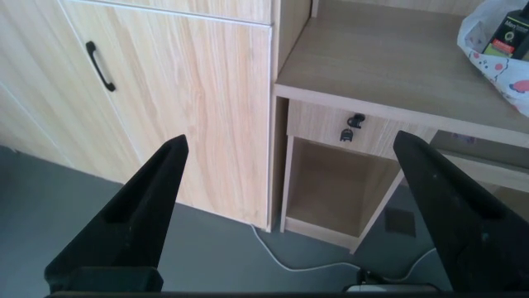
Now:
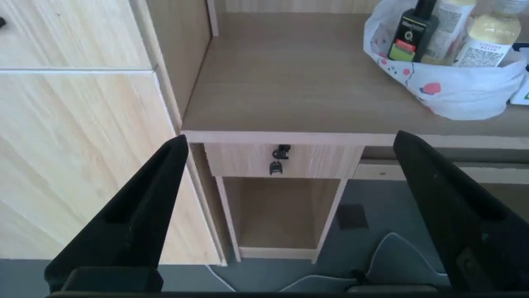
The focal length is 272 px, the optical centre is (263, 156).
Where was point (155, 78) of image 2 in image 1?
[270, 32]
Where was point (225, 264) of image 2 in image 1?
[269, 230]
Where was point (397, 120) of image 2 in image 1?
[478, 112]
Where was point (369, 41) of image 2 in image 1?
[464, 38]
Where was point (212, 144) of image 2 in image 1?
[296, 101]
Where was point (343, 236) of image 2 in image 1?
[387, 237]
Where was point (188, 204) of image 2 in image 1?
[258, 157]
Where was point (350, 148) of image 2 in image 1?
[422, 129]
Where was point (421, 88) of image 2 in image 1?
[511, 85]
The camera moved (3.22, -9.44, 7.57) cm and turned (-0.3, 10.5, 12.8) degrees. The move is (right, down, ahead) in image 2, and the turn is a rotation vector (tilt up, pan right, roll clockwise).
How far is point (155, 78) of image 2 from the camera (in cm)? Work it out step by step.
Same point in image 1: (270, 32)
Lens distortion: small
Corrected for the turn = (270, 32) rotated by (0.3, -10.5, -12.8) degrees = (191, 35)
Disparity in y = 35 − 78 = -43 px
Pixels from centre = 35 − 156 = -121 px
Depth = (focal length × move down − pixels from centre × move ahead) ÷ disparity = (272 × (-9.44) − (-121) × 7.57) ÷ (-43) = (-2567.68 − (-915.97)) ÷ (-43) = -1651.71 ÷ (-43) = 38.4 cm
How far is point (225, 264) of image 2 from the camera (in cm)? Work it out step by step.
Same point in image 1: (269, 230)
Lens distortion: small
Corrected for the turn = (269, 230) rotated by (0.3, -10.5, -12.8) degrees = (236, 231)
Disparity in y = 231 − 264 = -33 px
Pixels from centre = 231 − 156 = 75 px
Depth = (focal length × move down − pixels from centre × move ahead) ÷ disparity = (272 × (-9.44) − 75 × 7.57) ÷ (-33) = (-2567.68 − 567.75) ÷ (-33) = -3135.43 ÷ (-33) = 95.0 cm
